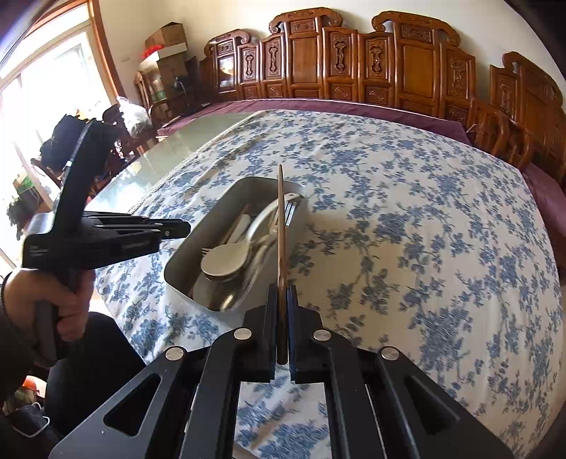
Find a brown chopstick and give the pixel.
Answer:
[280, 226]

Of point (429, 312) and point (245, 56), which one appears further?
point (245, 56)

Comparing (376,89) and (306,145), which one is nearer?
(306,145)

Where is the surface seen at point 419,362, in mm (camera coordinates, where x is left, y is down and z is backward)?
(-147, 133, -170)

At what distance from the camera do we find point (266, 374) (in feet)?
0.212

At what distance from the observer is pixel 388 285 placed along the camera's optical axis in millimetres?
238

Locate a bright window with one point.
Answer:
[46,88]

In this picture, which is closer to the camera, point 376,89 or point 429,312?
point 429,312

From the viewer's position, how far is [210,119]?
820 mm

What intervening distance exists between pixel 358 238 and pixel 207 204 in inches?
11.00

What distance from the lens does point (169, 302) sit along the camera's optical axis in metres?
0.266

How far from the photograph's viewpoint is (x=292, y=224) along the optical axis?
26.3 cm

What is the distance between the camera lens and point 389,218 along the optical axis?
30.5cm

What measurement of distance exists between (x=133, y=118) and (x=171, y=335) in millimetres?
1956

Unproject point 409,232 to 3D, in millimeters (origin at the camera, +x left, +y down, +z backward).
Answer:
(-188, -8, -281)

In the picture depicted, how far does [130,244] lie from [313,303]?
19.8 cm

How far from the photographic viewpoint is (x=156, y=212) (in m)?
0.420

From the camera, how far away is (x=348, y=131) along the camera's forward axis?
51.6cm

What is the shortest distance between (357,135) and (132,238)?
0.547 m
